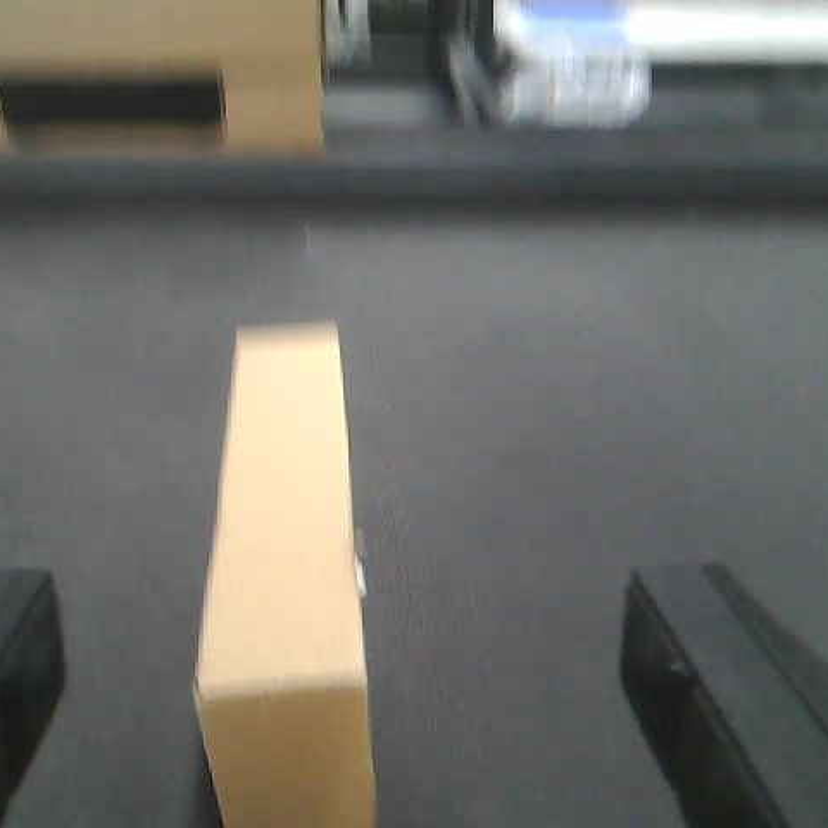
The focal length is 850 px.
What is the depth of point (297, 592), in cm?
29.8
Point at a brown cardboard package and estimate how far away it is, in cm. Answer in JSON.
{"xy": [282, 685], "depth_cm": 26.7}
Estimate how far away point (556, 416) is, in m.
0.636
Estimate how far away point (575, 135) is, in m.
0.990
